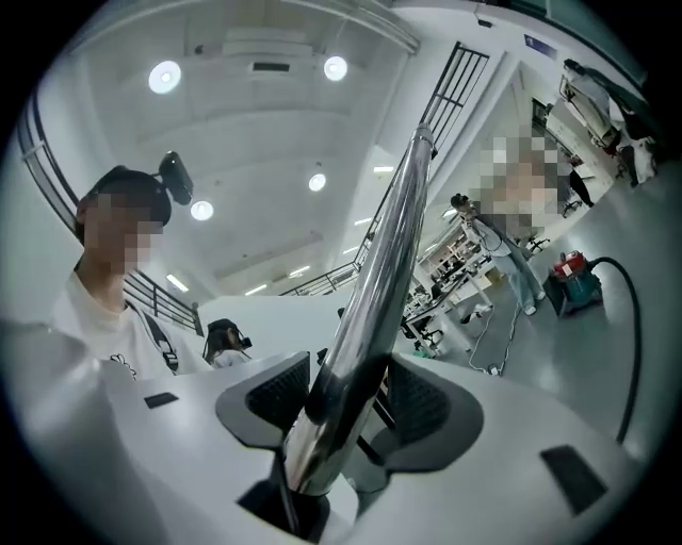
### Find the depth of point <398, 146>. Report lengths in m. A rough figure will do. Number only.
3.36

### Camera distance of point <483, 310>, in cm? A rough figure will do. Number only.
236

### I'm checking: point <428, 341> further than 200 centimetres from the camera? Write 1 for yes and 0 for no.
1

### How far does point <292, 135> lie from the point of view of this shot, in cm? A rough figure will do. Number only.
325

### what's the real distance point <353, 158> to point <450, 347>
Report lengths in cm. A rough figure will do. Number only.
558

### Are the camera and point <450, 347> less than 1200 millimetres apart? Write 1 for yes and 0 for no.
0

